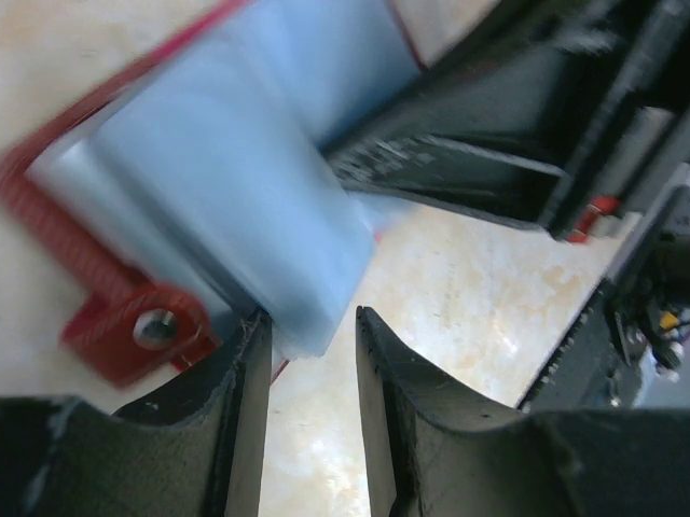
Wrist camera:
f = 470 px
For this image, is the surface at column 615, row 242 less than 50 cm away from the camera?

yes

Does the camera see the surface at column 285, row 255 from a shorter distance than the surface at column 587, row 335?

yes

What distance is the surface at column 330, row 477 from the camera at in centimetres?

Close to 18.8 cm.

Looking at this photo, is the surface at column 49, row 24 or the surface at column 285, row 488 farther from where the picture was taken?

The surface at column 285, row 488 sits farther back.

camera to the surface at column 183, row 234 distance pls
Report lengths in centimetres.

That's 12.9 cm.

